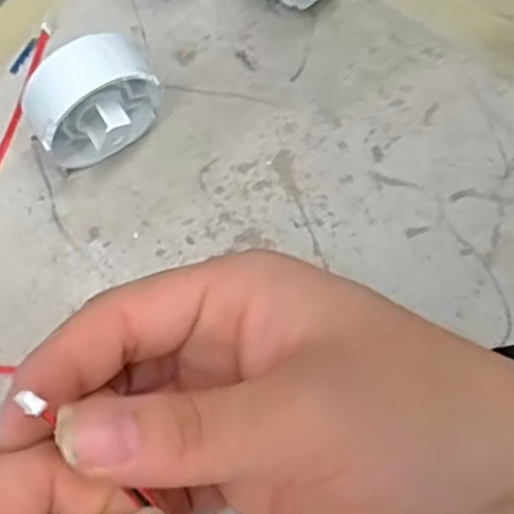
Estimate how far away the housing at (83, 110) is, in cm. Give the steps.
Edge pixels: (32, 137), (145, 62)
Real size ~ 5.7 cm
Apparent size = sqrt((145 - 32)**2 + (137 - 62)**2) = 136 px
Focal length ~ 730 px
Depth = focal length * real size / apparent size = 730 * 5.7 / 136 = 30.6 cm
